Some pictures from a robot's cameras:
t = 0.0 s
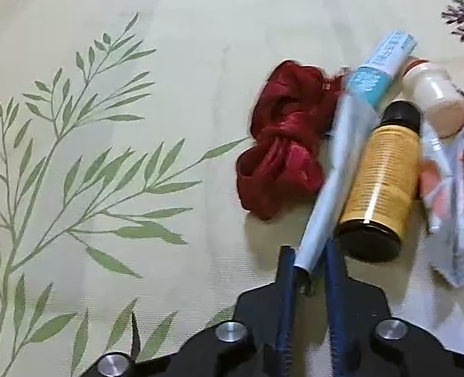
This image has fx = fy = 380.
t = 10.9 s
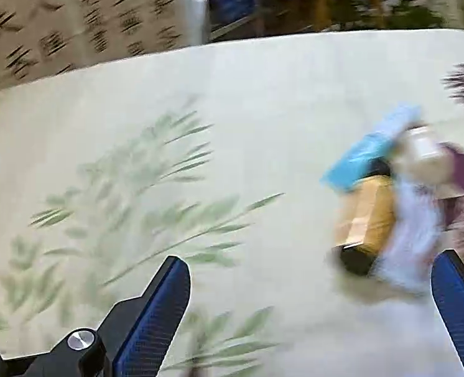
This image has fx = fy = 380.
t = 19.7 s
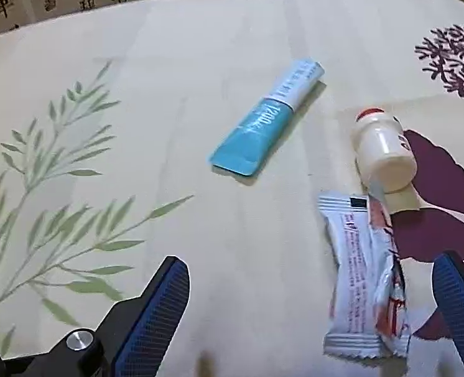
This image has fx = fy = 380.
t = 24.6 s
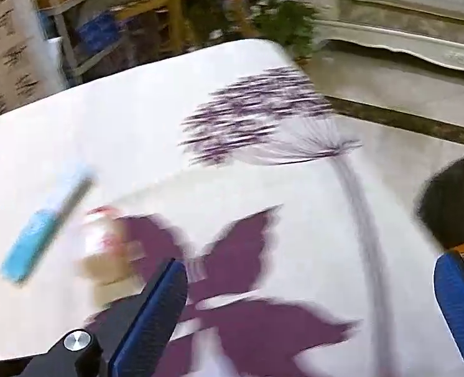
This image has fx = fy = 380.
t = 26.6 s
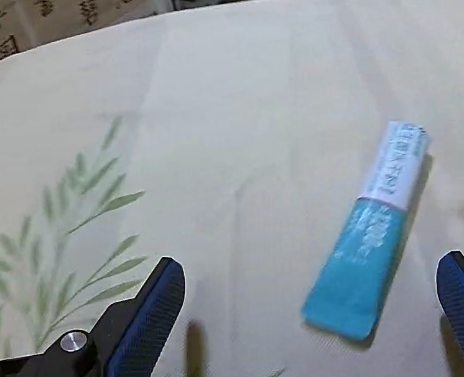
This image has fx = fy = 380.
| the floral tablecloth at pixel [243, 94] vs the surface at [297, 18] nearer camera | the floral tablecloth at pixel [243, 94] |
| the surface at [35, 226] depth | 6.6 inches |
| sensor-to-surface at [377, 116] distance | 6.8 inches |
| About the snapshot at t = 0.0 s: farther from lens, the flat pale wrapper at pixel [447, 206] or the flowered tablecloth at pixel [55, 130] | the flowered tablecloth |
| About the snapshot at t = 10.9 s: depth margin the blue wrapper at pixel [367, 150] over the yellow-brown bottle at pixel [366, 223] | 2.2 inches |
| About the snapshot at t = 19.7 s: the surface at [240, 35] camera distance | 10.7 inches |
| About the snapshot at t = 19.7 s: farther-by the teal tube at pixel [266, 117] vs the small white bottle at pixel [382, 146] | 1.6 inches |
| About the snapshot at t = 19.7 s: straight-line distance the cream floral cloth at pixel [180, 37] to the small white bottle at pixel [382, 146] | 7.5 inches |
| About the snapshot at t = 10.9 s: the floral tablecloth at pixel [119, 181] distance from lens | 10.5 inches |
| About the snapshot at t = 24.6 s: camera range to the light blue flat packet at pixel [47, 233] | 8.9 inches |
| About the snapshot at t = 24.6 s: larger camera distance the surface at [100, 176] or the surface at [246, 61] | the surface at [246, 61] |
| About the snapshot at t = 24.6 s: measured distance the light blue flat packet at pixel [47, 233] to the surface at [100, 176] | 2.3 inches |
